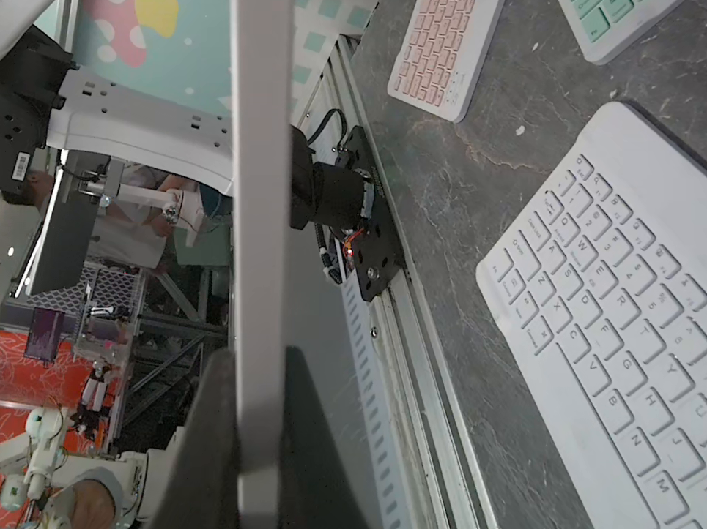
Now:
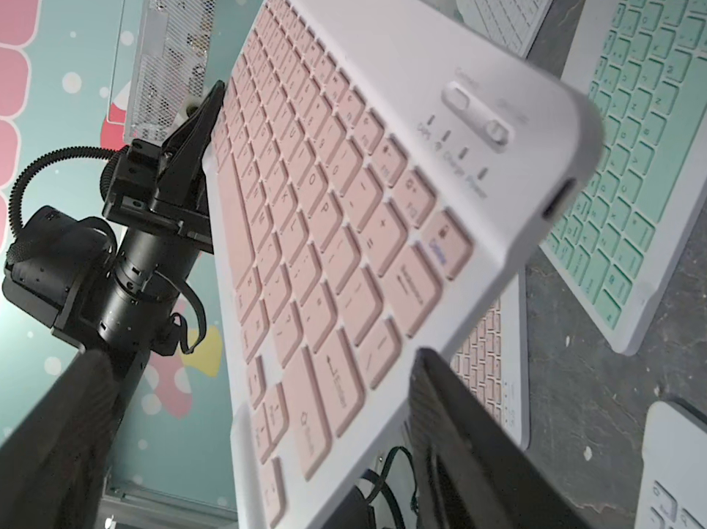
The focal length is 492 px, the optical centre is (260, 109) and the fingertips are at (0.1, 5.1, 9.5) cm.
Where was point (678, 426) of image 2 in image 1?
[623, 119]
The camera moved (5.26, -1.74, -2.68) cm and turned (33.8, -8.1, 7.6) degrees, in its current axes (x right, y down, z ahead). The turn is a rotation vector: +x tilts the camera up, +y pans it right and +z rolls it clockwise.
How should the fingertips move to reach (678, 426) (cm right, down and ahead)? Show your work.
Same point in image 1: (623, 119)
Lens distortion: small
With the camera's turn undone = (623, 119) rotated by (-33.8, 8.1, -7.6) degrees = (855, 401)
Shift in x = 855 - 678 = 177 px
Pixels from centre = 855 - 260 = 595 px
Depth = (focal length * move right - pixels from centre * move ahead) / shift = (492 * 5.26 - 595 * (-2.68)) / 177 = (2587.92 - (-1594.6)) / 177 = 4182.52 / 177 = 23.6 cm
Right of the camera ≈ 20.1 cm
Down from the camera ≈ 14.3 cm
Offset = (right, down, depth) - fingertips = (20.1, 14.3, 23.6) - (0.1, 5.1, 9.5) = (20.0, 9.2, 14.1) cm
Would the fingertips close on that exact spot? no
